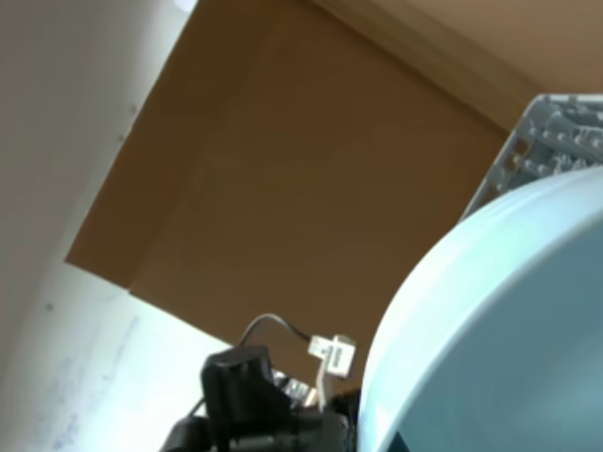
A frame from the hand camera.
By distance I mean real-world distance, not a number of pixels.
Between the spot at 64,339 and the spot at 166,23, how far is it? Reply in plain English.
=> About 1.50 metres apart.
Between the spot at 156,255 and the spot at 495,86, how far is it? Reply in plain English.
=> About 0.76 metres apart.
Between the spot at 34,193 and the spot at 143,389, how far is it? Reply in plain English.
=> About 1.02 metres apart.
does the spot at 34,193 sit further than 4 metres away from the lens
=> no
What's the range from the camera to the spot at 166,23? Reply in plain English.
=> The camera is 2.28 metres from the spot at 166,23.
the spot at 495,86 or the spot at 143,389 nearer to camera
Reply in plain English.
=> The spot at 495,86 is nearer.
At what distance from the camera does the spot at 64,339 appear? Reply in plain English.
=> Looks like 2.50 metres.
